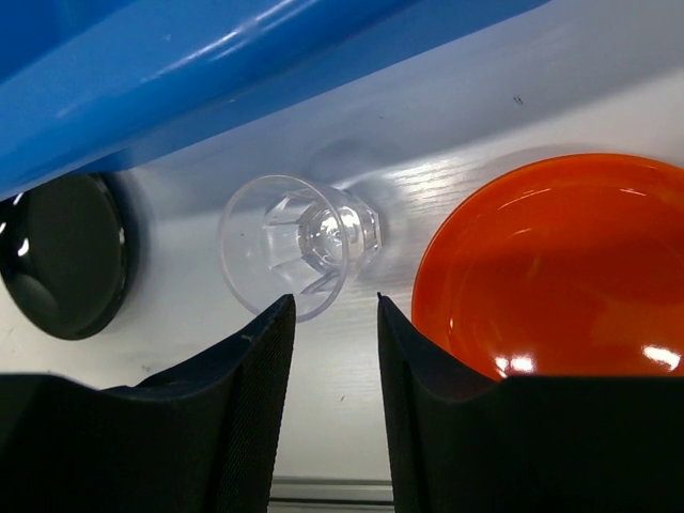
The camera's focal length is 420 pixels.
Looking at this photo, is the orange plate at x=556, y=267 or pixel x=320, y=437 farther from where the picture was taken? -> Pixel x=320, y=437
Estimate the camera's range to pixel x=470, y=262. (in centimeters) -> Around 21.0 centimeters
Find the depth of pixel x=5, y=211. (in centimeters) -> Around 33.2 centimeters
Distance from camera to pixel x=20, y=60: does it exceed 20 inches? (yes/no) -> No
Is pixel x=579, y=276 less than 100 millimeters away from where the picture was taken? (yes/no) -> No
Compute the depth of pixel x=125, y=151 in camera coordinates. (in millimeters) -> Around 217 millimeters
